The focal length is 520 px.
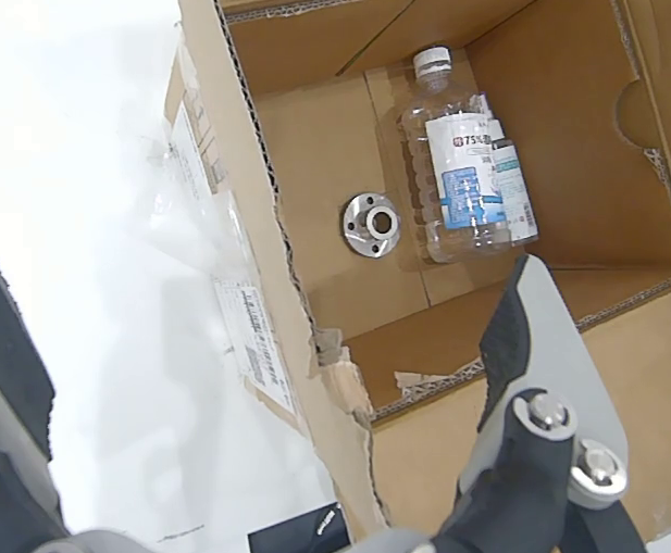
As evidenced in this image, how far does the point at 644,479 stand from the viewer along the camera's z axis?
1.085ft

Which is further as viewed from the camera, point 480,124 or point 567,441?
point 480,124

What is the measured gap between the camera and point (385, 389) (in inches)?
12.89

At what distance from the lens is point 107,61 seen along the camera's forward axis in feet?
1.244

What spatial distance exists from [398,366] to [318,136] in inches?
8.24

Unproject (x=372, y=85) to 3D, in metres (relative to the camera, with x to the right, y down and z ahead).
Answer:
(0.034, -0.173, 0.469)

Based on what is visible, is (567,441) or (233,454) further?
(233,454)

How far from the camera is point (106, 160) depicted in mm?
380

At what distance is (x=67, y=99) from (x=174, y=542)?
14.09 inches

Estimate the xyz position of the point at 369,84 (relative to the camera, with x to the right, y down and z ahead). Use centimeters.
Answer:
(3.1, -17.4, 46.8)

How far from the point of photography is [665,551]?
4.967ft

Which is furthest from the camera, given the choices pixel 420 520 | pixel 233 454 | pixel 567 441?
pixel 233 454

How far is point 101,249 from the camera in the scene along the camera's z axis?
38.0 cm

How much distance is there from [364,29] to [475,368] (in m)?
0.236

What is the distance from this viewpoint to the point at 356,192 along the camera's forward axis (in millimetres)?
462

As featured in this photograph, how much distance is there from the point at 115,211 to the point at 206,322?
11.4 centimetres

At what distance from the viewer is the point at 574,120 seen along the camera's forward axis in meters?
0.432

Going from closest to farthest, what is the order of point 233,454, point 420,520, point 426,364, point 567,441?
point 567,441 → point 420,520 → point 426,364 → point 233,454

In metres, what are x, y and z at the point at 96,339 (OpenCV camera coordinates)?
(-0.182, 0.049, 0.379)

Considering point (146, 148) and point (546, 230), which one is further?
point (546, 230)

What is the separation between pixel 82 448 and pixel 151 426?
5.4 centimetres

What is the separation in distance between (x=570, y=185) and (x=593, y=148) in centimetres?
3.9

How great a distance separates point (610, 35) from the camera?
0.382 metres
